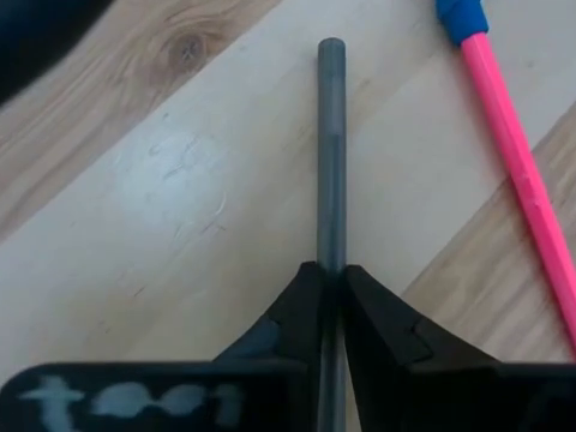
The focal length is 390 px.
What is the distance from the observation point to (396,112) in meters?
0.091

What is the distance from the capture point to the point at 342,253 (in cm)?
8.9

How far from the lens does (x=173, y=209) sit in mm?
88

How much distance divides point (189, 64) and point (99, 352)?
7.0 cm

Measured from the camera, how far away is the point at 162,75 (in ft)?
0.297

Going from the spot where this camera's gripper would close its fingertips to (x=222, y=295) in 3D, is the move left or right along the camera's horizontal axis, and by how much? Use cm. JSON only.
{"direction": "left", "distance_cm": 2.9}

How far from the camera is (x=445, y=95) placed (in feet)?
0.305

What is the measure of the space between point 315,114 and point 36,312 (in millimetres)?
78

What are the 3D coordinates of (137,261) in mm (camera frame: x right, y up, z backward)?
(-34, -10, -89)

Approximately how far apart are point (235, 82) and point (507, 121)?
6.4cm

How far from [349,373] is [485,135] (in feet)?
0.221

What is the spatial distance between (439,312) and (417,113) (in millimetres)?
48

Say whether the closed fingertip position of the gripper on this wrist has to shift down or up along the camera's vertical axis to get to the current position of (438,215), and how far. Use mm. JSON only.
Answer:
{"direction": "up", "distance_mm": 20}

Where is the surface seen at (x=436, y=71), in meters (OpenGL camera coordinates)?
(0.036, 0.035, -0.093)

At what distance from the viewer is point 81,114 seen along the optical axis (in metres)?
0.092

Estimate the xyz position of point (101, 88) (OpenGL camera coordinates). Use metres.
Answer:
(-0.043, 0.030, -0.092)

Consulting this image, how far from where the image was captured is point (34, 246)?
0.091 m

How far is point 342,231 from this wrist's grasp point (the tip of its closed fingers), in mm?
27

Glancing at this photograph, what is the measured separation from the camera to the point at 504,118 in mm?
91

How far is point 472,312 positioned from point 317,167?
0.051m

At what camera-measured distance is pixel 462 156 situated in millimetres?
92

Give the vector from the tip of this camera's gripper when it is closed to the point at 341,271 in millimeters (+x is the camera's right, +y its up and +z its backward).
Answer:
(-1, 7, 19)
